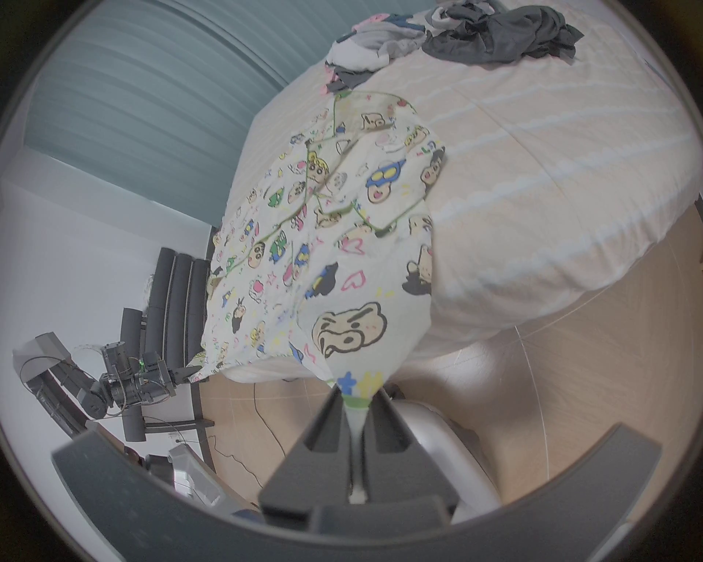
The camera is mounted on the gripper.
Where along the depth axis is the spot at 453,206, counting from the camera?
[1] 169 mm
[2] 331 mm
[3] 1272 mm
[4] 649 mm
[1]
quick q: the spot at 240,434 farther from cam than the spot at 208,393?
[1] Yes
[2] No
[2]
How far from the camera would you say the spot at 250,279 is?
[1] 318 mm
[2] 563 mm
[1]
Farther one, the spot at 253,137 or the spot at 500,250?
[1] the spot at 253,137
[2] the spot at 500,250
[1]
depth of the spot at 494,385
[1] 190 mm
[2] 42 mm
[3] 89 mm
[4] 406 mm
[4]
